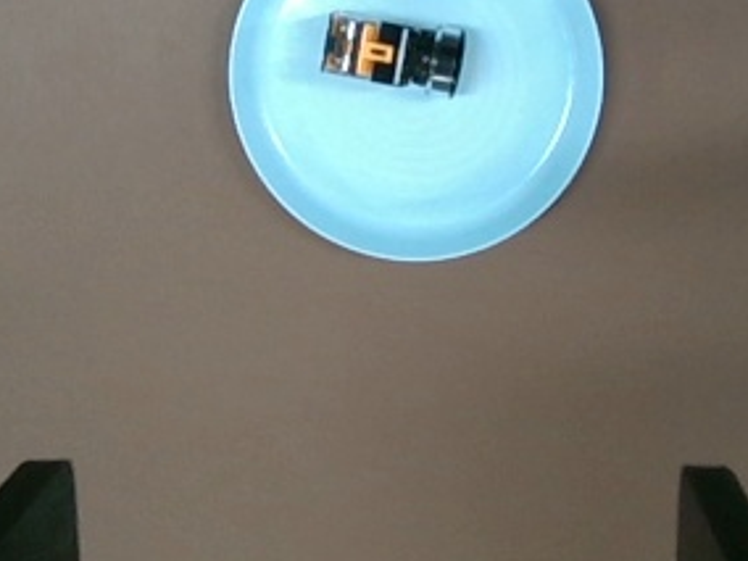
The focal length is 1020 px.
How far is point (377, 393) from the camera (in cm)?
54.8
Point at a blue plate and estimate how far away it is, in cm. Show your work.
Location: (401, 175)
Opposite edges: (230, 75), (601, 75)
Apparent span = 601 - 230 = 371 px
Physical span ≈ 18.4 cm
Distance from the camera = focal length × physical span / apparent span = 1020 × 18.4 / 371 = 50.6 cm
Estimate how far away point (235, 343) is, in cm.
54.4
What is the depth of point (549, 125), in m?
0.517
